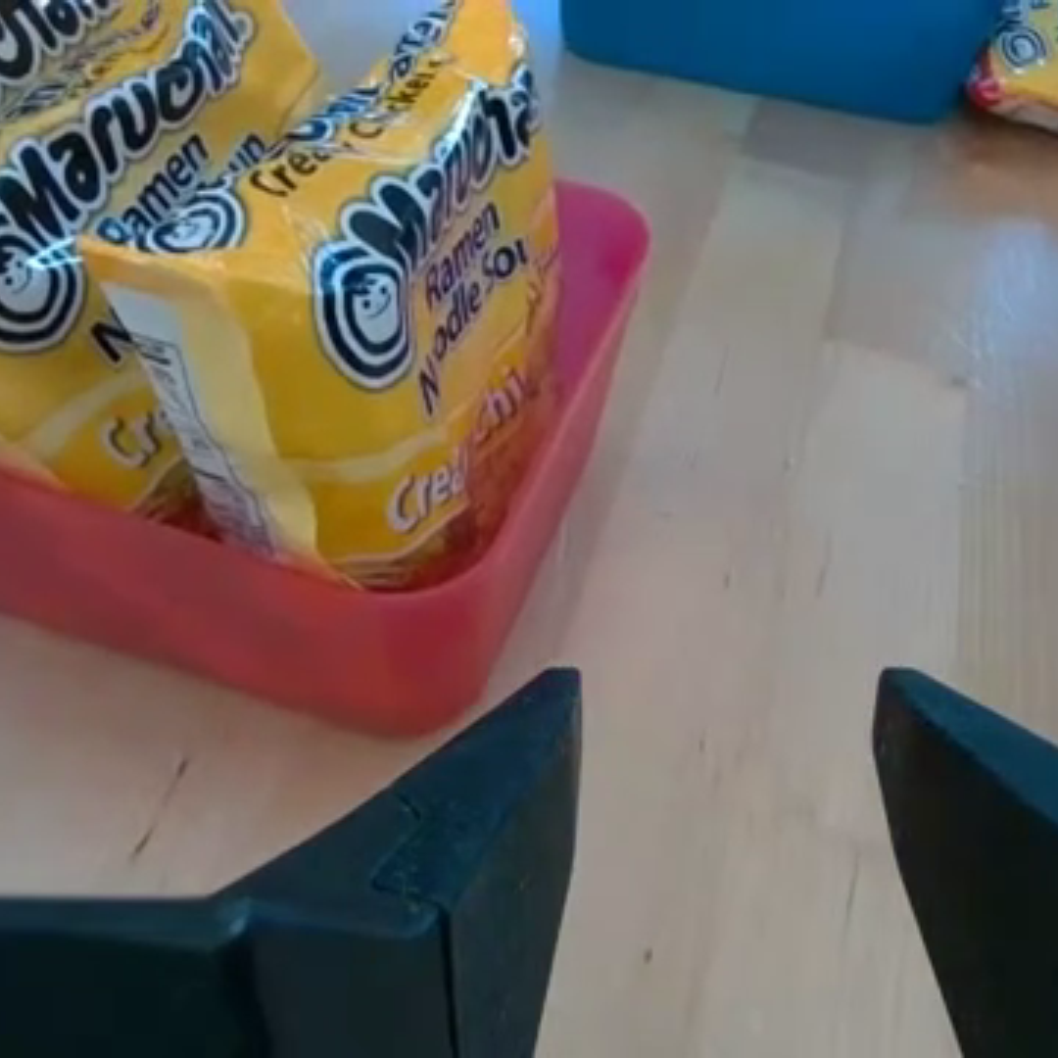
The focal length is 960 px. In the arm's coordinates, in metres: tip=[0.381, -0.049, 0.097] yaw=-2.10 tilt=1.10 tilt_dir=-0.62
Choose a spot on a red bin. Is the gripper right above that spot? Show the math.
Red bin: pixel (365, 636)
Going straight down, the gripper lands at: (610, 984)
Offset right in the picture ≈ -0.051 m
Offset up in the picture ≈ 0.040 m
Picture right, in the arm's axes = (cos(yaw), sin(yaw)) = (cos(-2.10), sin(-2.10)) = (-0.505, -0.863)
Picture up, in the arm's axes = (-sin(yaw), cos(yaw)) = (0.863, -0.505)
Move = offset right * picture right + offset up * picture up = -0.051 * (-0.505, -0.863) + 0.040 * (0.863, -0.505) = (0.060, 0.024) m
New position = tip + move = (0.381, -0.049) + (0.060, 0.024) = (0.441, -0.025) m
Distance to move = sqrt(0.060^2 + 0.024^2) = 0.065 m
Lined up (within 0.02 m)? 0.065 >= 0.02, so no
